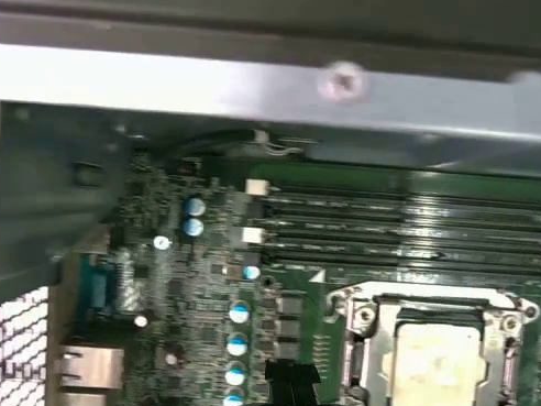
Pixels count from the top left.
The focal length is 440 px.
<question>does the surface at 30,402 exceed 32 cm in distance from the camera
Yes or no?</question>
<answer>No</answer>
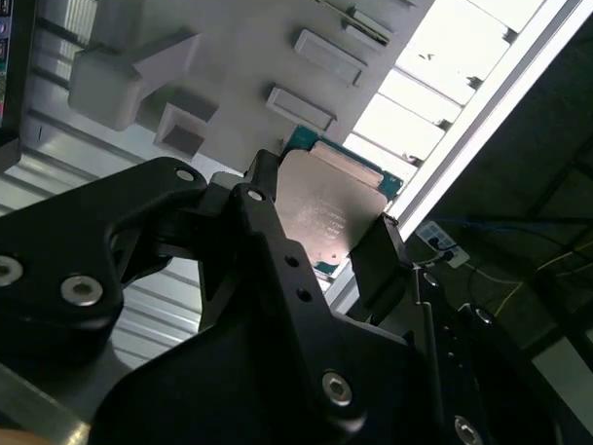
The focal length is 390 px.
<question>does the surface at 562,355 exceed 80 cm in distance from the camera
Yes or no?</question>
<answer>Yes</answer>
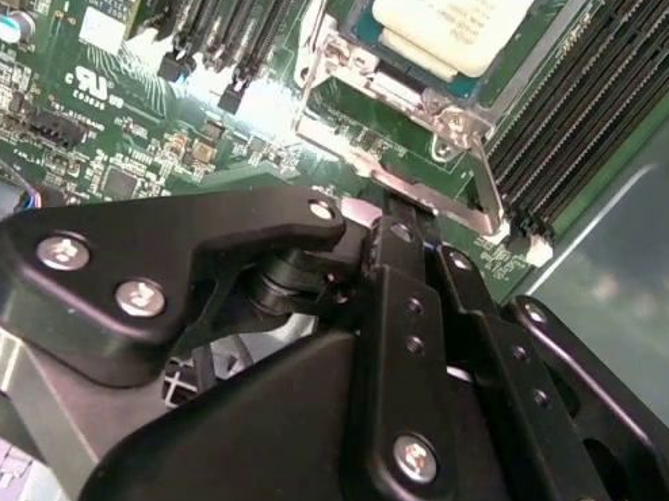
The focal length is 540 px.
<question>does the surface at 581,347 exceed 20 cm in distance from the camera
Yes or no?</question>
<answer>No</answer>
